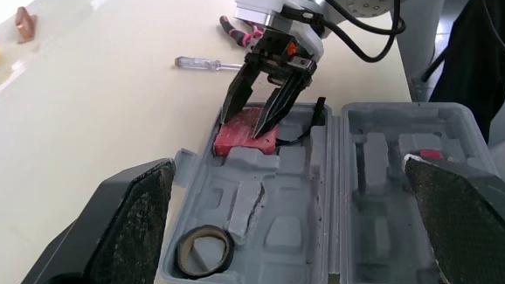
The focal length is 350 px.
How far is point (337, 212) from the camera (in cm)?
26.2
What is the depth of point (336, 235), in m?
0.249
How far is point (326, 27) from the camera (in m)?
0.334
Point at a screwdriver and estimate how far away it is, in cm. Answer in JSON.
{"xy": [184, 62], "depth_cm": 49.1}
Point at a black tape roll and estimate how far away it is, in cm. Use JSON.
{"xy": [184, 247], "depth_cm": 26.6}
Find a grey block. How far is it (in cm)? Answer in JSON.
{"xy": [251, 192], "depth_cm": 29.4}
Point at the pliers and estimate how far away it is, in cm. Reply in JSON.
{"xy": [243, 38], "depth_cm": 50.8}
